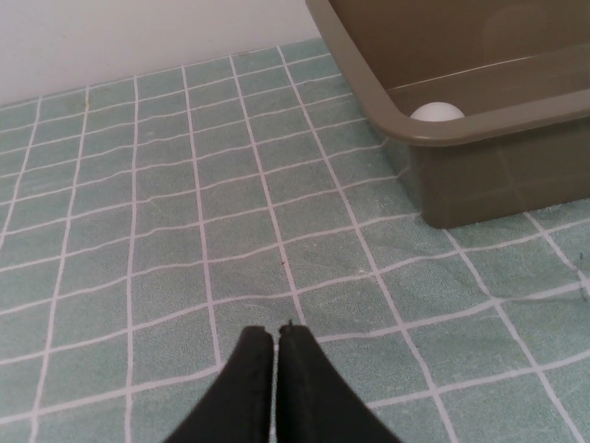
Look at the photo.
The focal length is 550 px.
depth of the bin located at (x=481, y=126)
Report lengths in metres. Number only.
0.254
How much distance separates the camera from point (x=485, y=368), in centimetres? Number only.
26.3
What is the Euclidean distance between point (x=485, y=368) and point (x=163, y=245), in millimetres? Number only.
202
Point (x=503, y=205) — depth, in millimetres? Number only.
319
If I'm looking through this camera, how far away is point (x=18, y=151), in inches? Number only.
18.4
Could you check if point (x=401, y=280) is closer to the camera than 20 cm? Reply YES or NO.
NO.
